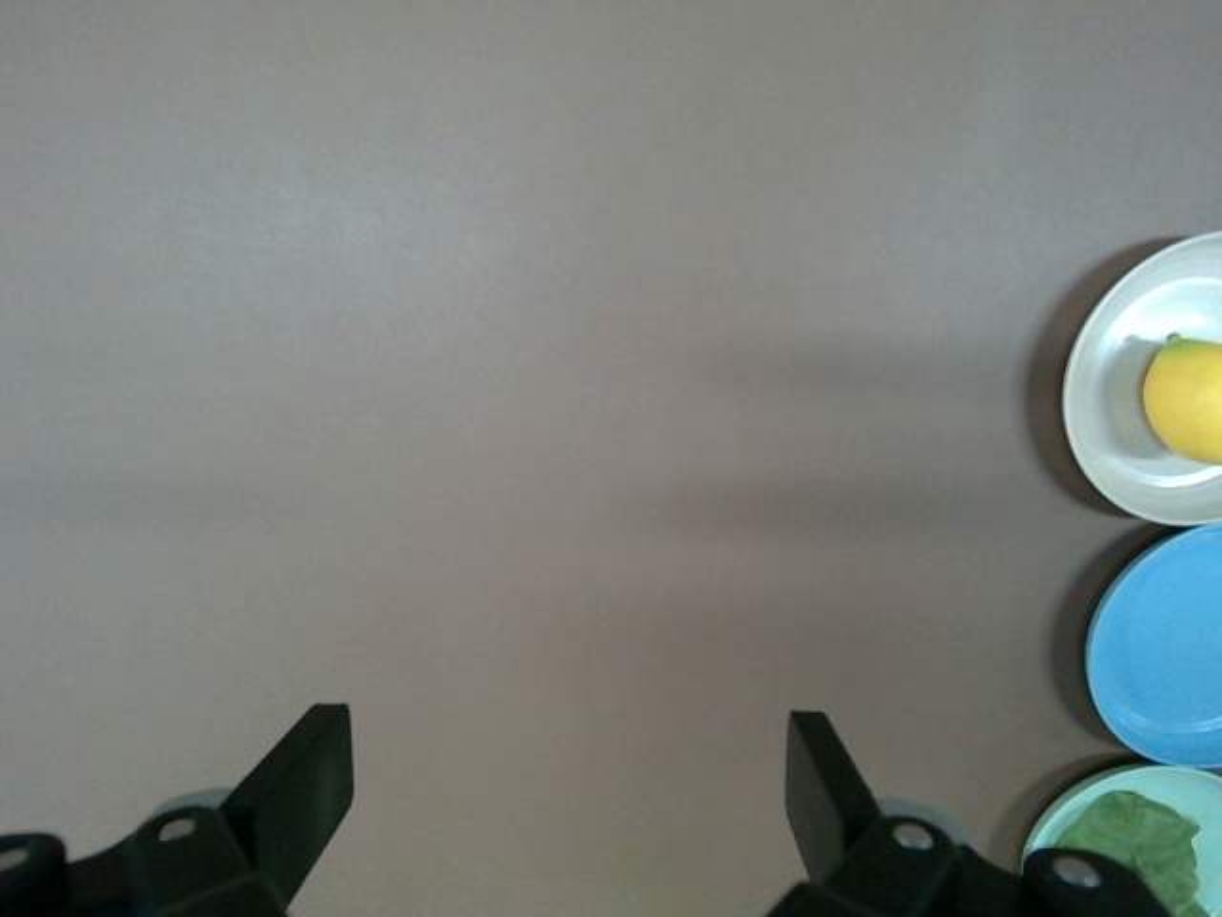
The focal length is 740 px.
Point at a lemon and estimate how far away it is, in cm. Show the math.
Position in the image: (1186, 398)
Endpoints: (1181, 337), (1181, 453)
Apparent size = 453 − 337 = 116 px
Actual size ≈ 7.6 cm
Depth = focal length × actual size / apparent size = 740 × 7.6 / 116 = 48.5 cm
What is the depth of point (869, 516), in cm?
53.7
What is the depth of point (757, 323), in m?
0.51
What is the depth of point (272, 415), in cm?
51.4
